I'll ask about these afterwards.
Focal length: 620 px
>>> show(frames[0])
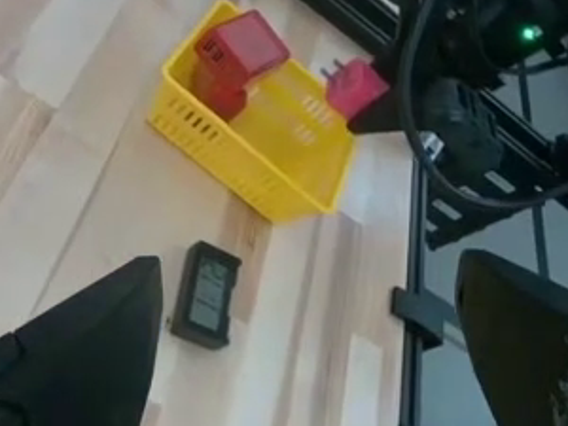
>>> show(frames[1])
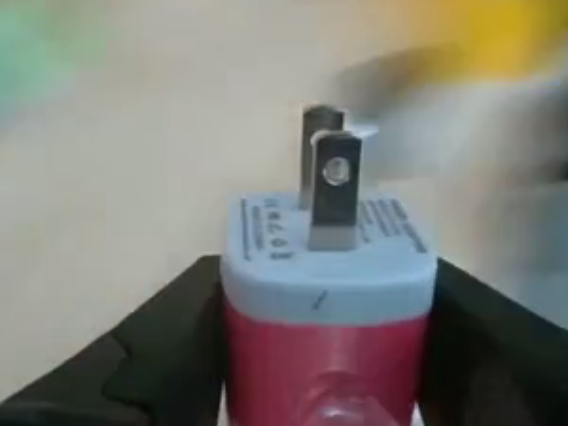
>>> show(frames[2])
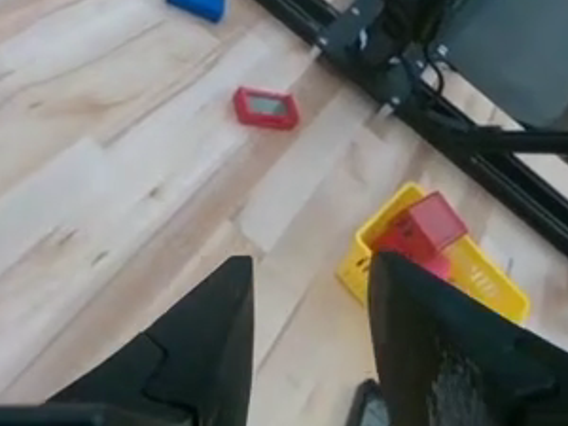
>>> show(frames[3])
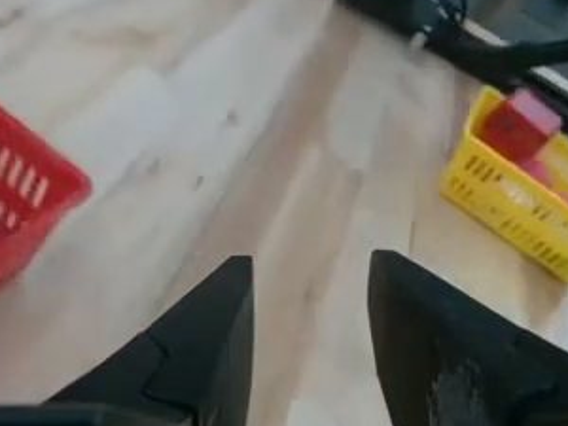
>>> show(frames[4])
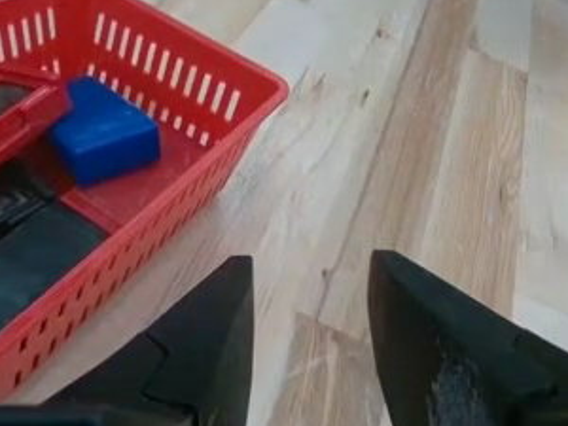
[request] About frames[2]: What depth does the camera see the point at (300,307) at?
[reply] ~19.9 in
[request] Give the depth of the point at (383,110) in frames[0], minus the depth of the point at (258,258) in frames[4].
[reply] 6.8 in
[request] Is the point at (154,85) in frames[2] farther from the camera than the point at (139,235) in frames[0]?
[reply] Yes
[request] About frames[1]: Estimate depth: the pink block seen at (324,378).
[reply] ~3.4 in
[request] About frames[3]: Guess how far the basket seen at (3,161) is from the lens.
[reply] ~10.0 in
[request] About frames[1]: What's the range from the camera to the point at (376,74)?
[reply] ~13.3 in
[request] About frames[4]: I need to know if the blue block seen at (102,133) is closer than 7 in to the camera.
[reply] No
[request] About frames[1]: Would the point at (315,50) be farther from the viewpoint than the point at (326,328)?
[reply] Yes
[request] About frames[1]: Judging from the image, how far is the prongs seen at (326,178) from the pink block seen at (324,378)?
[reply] ~1.1 in
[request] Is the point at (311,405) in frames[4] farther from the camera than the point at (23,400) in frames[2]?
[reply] No
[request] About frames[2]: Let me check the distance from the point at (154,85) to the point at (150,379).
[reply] ~20.9 in
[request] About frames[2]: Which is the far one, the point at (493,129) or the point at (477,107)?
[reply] The point at (477,107)
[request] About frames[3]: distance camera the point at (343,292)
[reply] ~14.1 in
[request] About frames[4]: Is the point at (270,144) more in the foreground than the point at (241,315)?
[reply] No
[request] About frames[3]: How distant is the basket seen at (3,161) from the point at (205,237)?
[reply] ~4.6 in
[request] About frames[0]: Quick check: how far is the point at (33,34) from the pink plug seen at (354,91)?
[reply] ~9.0 in
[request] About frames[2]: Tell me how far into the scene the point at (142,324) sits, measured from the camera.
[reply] ~16.9 in
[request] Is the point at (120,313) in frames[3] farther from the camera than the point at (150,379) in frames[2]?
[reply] Yes
